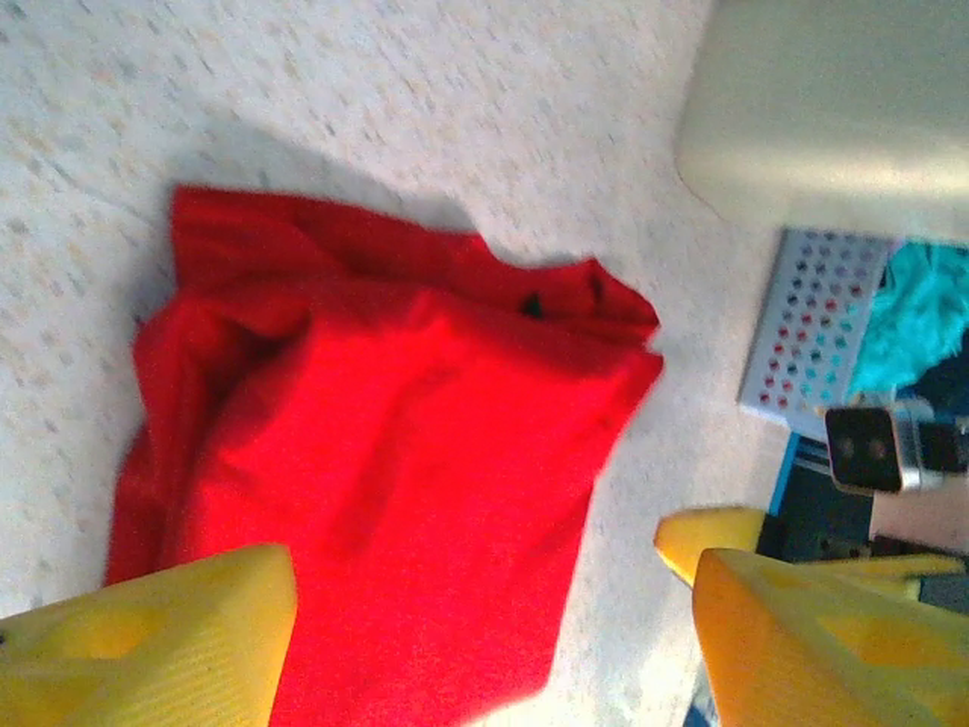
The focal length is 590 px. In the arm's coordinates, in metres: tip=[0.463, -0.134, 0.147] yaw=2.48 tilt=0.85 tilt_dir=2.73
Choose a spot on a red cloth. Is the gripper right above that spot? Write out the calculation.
Red cloth: at (391, 402)
Spot straight below the gripper: (235, 426)
Offset right in the picture: about 0.050 m
Offset up in the picture: about -0.007 m (as if seen from straight overhead; perspective puts the point's pixel above the landing spot)
Picture right, in the arm's axes = (cos(yaw), sin(yaw)) = (cos(2.48), sin(2.48)) = (-0.789, 0.614)
Picture up, in the arm's axes = (-sin(yaw), cos(yaw)) = (-0.614, -0.789)
Move = offset right * picture right + offset up * picture up = 0.050 * (-0.789, 0.614) + (-0.007) * (-0.614, -0.789) = (-0.035, 0.036) m
Target = tip + move = (0.463, -0.134) + (-0.035, 0.036) = (0.428, -0.098) m
Length of the move = sqrt((-0.035)^2 + 0.036^2) = 0.050 m
Lined up (within 0.02 m)? 0.050 >= 0.02, so no
